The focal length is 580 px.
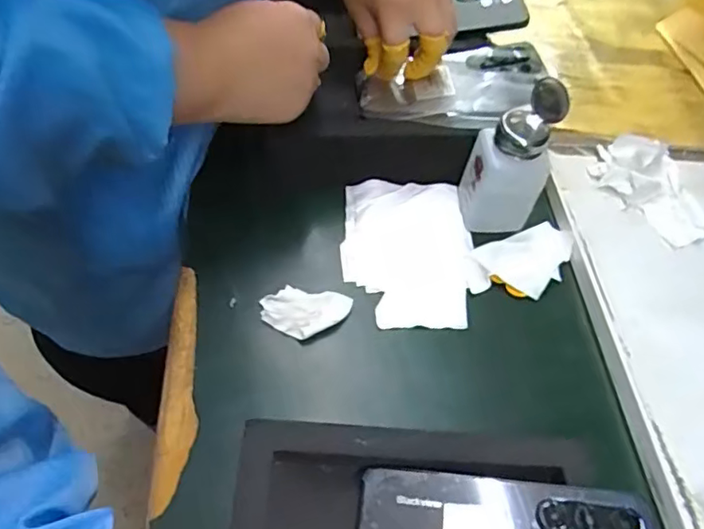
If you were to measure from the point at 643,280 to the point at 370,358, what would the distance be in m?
0.237

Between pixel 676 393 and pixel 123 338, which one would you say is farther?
pixel 123 338

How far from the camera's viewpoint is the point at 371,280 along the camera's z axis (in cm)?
46.8

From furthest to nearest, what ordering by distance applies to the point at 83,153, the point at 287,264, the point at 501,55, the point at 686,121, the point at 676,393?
1. the point at 686,121
2. the point at 501,55
3. the point at 287,264
4. the point at 676,393
5. the point at 83,153

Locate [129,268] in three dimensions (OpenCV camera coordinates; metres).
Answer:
(-0.206, 0.003, 0.533)

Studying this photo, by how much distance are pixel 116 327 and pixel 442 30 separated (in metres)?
0.465

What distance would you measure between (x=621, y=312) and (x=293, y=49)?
0.320 metres

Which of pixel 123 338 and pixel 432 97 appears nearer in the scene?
pixel 432 97

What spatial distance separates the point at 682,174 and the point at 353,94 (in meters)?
0.323

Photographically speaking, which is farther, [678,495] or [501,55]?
[501,55]

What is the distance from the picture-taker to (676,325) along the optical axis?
452 millimetres

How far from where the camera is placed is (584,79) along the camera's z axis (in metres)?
0.654

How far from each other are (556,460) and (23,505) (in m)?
0.301

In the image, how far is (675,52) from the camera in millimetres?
704

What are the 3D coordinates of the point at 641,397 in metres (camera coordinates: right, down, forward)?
(0.207, 0.095, 0.412)

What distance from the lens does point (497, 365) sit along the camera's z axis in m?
0.442

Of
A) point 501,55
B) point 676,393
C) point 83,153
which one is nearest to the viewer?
point 83,153

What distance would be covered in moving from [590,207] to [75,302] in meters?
0.510

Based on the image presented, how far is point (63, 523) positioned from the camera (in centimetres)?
26.1

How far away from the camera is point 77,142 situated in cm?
32.0

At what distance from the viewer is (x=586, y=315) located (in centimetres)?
45.7

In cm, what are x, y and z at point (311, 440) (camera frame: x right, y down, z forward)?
(-2.5, 11.0, 36.0)

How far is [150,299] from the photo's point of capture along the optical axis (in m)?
0.593
